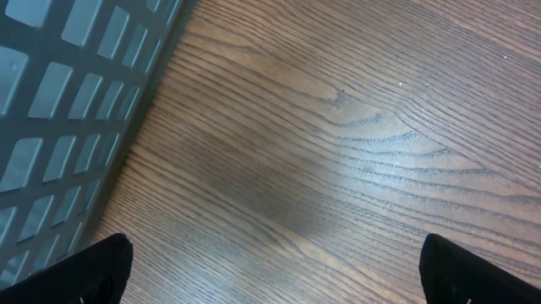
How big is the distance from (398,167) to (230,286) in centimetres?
17.8

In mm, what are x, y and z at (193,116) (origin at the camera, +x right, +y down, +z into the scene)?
(-67, -32, 239)

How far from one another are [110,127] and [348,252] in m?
0.206

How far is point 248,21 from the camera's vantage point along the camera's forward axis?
231 mm

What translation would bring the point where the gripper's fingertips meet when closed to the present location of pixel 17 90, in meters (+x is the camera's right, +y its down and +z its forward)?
(-0.097, -0.058, 0.009)

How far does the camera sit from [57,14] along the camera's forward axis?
0.106m

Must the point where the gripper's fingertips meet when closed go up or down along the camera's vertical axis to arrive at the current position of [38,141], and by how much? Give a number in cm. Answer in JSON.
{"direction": "up", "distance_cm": 3.9}

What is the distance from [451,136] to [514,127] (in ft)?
0.158

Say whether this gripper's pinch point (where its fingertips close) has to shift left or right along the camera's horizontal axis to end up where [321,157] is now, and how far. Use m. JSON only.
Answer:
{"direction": "right", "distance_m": 0.043}

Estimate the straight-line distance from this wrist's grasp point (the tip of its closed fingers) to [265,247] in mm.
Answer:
151

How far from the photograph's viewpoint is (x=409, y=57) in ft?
0.726

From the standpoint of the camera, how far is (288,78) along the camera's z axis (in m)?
0.230

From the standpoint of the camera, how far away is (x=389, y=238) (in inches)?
9.02

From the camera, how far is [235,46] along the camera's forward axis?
233 millimetres

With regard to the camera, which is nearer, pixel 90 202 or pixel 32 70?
pixel 32 70

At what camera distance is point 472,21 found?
0.708ft

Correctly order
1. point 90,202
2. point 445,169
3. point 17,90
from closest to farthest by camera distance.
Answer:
1. point 17,90
2. point 90,202
3. point 445,169

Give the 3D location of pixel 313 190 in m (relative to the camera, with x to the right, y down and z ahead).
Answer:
(0.035, 0.032, 0.233)

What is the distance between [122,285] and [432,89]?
242mm

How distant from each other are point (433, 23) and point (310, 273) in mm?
230

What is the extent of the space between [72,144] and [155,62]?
0.084 metres

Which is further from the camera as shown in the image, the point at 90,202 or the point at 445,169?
the point at 445,169

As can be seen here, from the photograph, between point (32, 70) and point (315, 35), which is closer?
point (32, 70)

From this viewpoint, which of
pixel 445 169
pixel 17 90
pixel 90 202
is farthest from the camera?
pixel 445 169

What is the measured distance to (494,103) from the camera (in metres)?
0.217

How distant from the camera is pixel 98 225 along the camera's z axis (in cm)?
24.9

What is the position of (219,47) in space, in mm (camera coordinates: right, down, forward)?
(-44, -90, 234)
